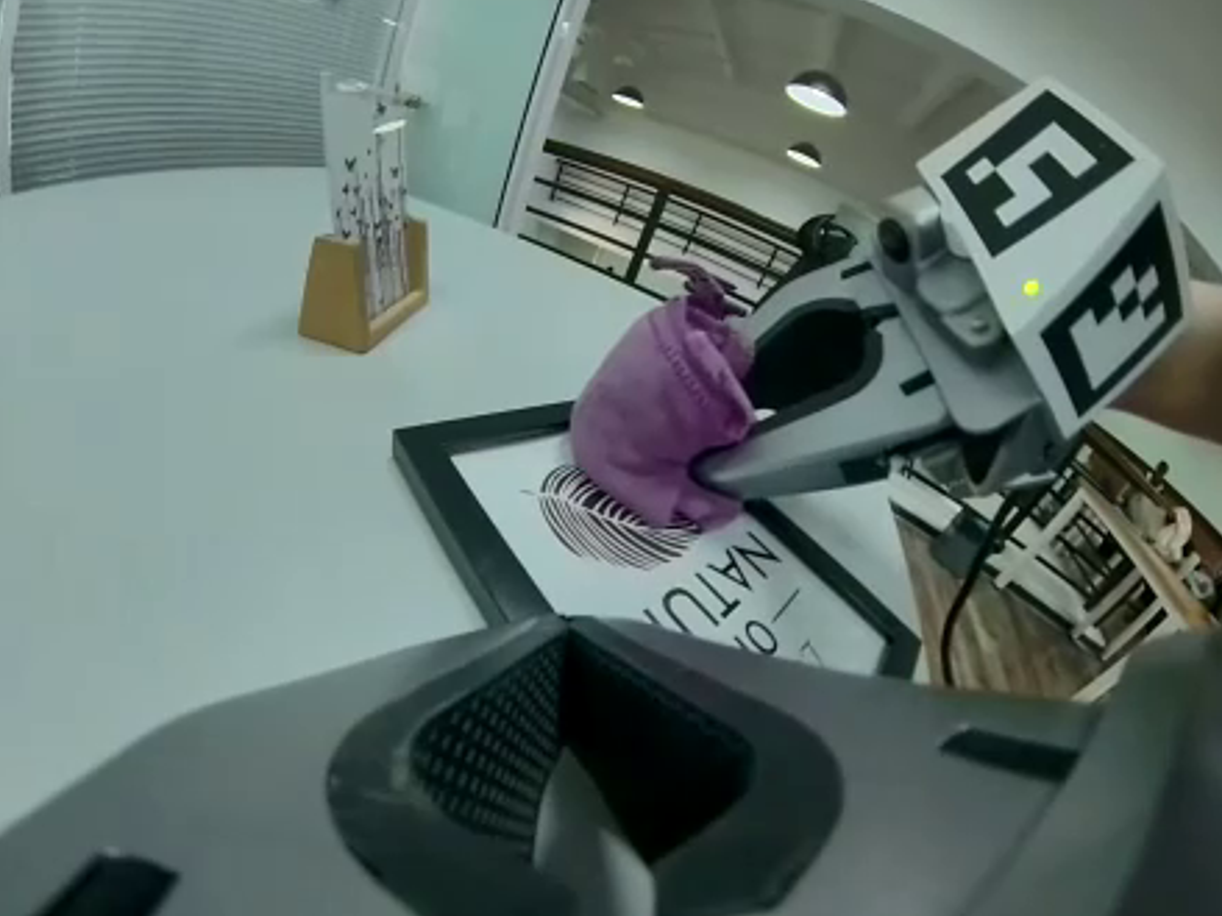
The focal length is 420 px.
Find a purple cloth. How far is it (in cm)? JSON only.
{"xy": [666, 399], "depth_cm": 15.5}
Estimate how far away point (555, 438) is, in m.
0.200
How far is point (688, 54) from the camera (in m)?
3.526
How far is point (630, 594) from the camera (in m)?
0.138
